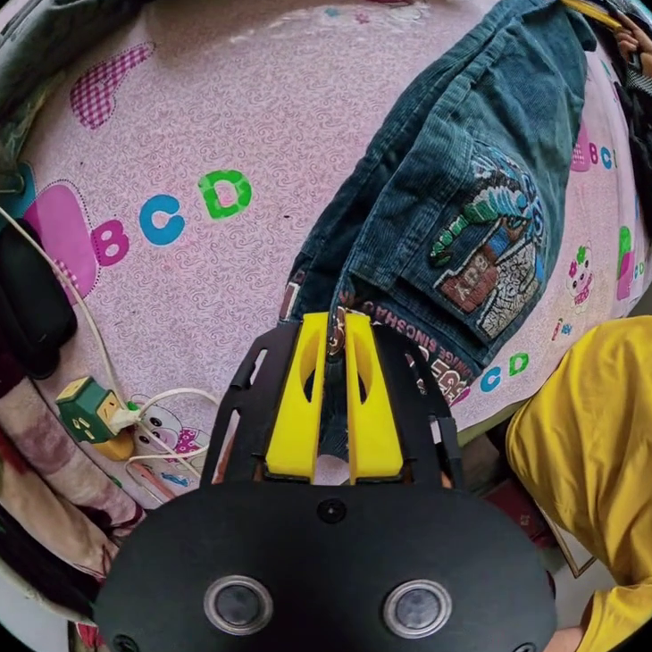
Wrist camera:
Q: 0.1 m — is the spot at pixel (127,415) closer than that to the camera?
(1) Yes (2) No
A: 2
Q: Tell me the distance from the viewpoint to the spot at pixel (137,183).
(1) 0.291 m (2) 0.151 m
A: 2
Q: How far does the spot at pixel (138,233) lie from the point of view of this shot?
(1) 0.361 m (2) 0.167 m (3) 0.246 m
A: 2
